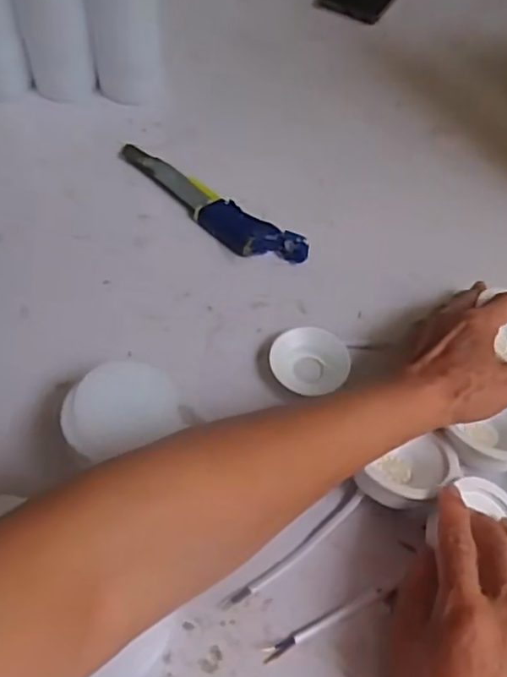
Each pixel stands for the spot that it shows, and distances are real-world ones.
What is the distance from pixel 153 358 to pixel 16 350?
0.096 m

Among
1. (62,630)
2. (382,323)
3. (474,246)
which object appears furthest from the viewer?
(474,246)

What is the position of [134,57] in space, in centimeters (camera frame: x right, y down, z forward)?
(-11.3, -26.8, 61.3)

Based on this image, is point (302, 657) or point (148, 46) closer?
point (302, 657)

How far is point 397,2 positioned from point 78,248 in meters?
0.525

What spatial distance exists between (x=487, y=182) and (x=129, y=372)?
1.282 ft

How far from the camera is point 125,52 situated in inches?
23.98

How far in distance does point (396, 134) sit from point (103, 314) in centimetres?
34.6

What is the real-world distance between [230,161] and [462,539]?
39.4 cm

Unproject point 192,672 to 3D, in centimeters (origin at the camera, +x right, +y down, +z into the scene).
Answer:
(-3.4, 18.4, 36.4)

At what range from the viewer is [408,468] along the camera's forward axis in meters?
0.426

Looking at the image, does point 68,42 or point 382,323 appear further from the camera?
point 68,42

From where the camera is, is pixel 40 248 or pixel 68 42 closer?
pixel 40 248

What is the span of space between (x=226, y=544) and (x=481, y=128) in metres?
0.530

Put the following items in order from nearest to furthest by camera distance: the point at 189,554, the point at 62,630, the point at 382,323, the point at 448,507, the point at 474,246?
the point at 62,630, the point at 189,554, the point at 448,507, the point at 382,323, the point at 474,246

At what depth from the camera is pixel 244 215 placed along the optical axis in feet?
1.787

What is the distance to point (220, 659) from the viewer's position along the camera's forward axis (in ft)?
1.209

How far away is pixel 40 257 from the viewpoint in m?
0.524

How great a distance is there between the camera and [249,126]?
640 millimetres

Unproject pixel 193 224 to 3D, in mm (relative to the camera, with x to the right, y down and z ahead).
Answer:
(-50, -97, 548)

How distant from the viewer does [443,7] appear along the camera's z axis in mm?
790

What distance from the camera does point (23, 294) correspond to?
50.0cm

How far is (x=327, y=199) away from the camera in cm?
58.4
